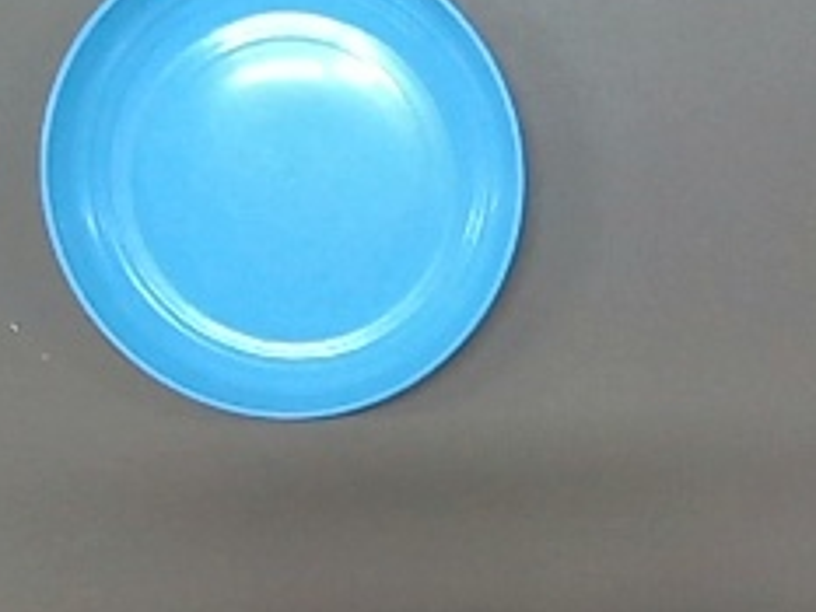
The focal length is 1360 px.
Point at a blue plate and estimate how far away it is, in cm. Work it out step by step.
Location: (285, 138)
Endpoints: (43, 174), (523, 174)
Size in pixels = 523 - 43 = 480 px
Real size ≈ 19.8 cm
Distance from the camera = focal length × real size / size in pixels = 1360 × 19.8 / 480 = 56.1 cm
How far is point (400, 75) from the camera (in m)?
0.560
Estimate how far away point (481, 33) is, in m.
0.565
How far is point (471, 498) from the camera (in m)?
0.603
